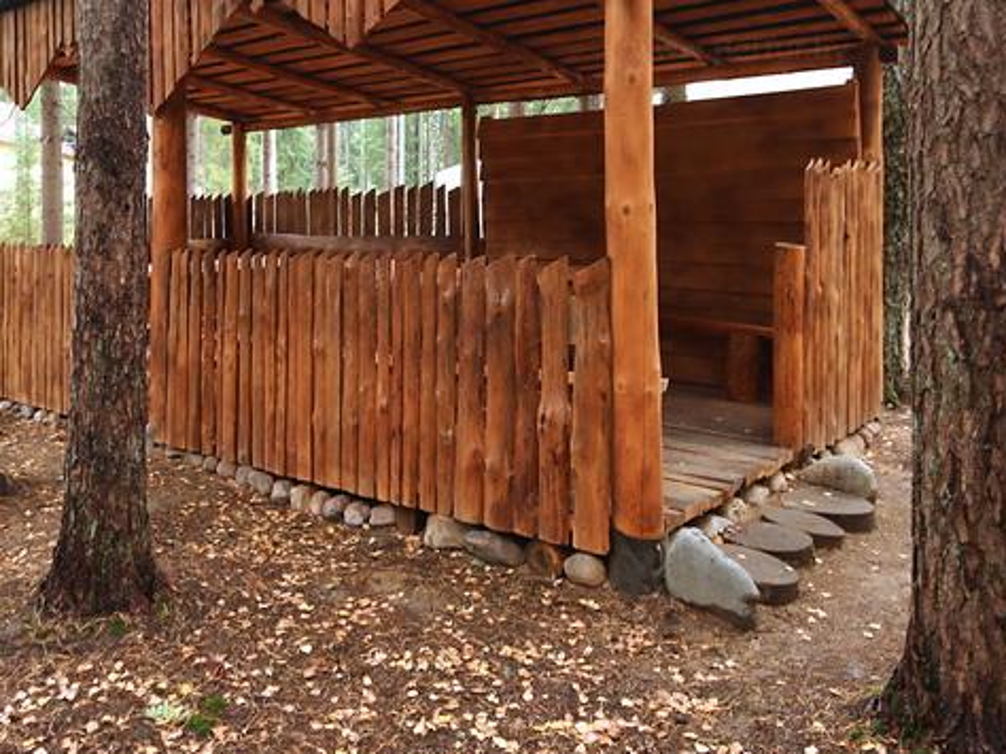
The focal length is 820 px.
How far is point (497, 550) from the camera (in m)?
3.826
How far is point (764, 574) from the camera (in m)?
3.428
